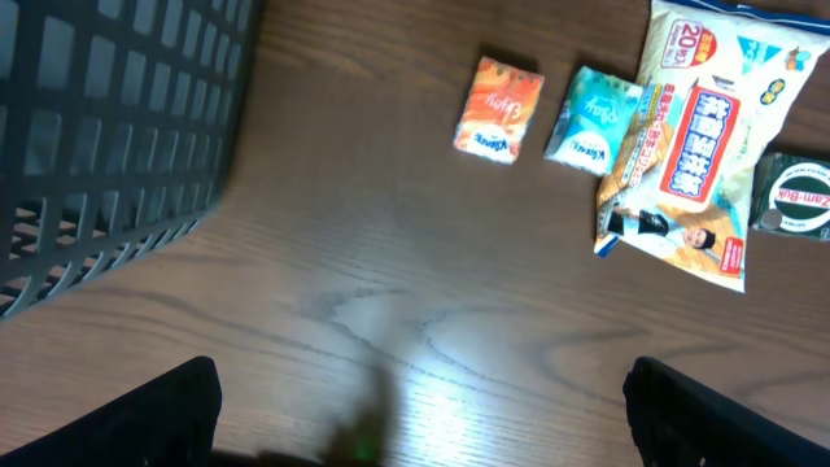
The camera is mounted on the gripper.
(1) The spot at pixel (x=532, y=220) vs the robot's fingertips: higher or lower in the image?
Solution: higher
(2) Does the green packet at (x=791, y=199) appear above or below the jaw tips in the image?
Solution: above
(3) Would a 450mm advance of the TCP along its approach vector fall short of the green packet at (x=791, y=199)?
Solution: no
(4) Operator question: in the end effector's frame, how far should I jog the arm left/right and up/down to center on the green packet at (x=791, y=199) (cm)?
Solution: 30.2cm to the right, then 5.1cm down
